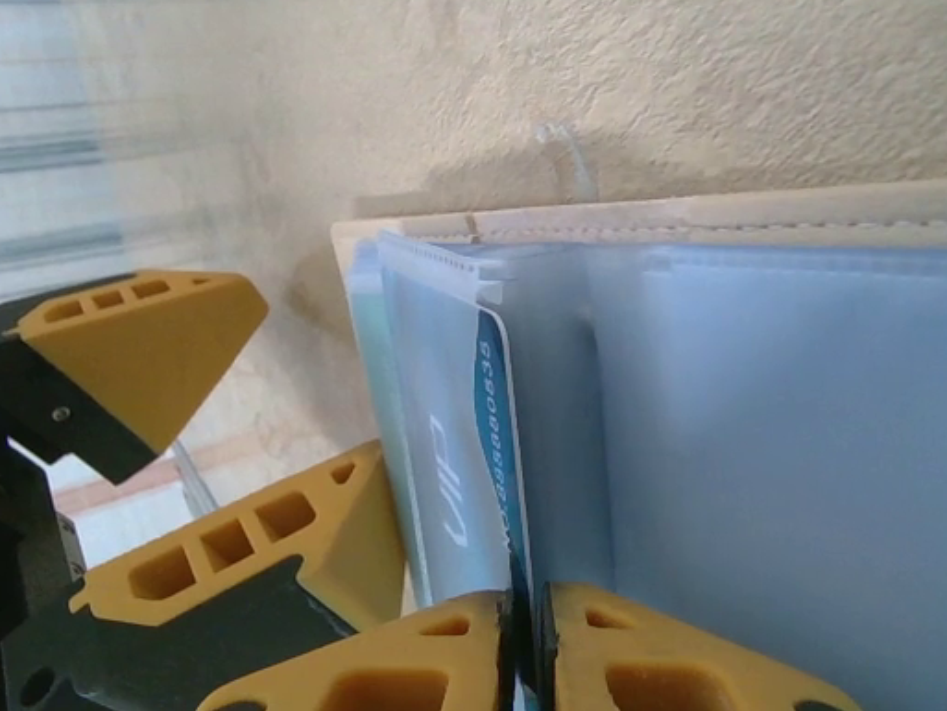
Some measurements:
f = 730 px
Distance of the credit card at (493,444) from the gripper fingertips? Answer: Looks like 2.3 cm.
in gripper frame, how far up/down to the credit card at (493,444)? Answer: Move the gripper 2.0 cm up.
